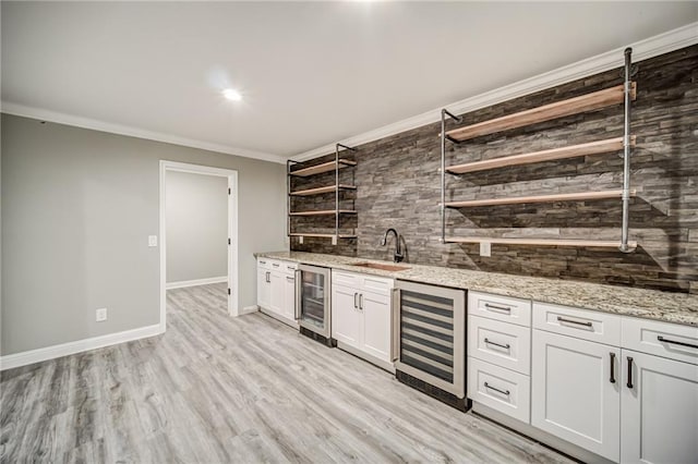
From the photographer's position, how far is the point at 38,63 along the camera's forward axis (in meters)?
2.07

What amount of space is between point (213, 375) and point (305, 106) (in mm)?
2675

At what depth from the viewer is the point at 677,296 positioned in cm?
167

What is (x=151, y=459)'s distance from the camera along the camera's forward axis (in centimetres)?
170

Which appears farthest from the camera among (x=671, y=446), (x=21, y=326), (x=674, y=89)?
(x=21, y=326)

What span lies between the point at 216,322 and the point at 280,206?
2.02 m

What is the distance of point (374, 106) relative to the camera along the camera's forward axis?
9.29 feet

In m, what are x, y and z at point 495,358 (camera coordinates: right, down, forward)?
(0.99, 0.85, 1.94)

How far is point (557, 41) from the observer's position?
1847 mm

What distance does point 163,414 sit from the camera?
209 centimetres

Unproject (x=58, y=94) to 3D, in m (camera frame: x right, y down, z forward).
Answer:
(-2.55, -1.21, 2.54)

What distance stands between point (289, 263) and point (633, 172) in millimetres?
3353

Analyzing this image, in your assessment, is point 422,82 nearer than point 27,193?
Yes

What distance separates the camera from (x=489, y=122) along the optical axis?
2334 mm

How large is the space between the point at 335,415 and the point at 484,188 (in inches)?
87.4

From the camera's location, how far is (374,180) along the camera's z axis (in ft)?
11.7

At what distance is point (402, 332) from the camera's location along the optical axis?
8.16ft

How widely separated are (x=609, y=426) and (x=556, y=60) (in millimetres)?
2299

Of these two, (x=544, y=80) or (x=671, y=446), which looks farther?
(x=544, y=80)

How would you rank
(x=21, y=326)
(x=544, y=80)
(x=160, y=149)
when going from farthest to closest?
(x=160, y=149) → (x=21, y=326) → (x=544, y=80)

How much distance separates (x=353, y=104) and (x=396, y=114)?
52cm

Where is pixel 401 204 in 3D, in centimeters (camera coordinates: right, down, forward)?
(59, -31, 325)
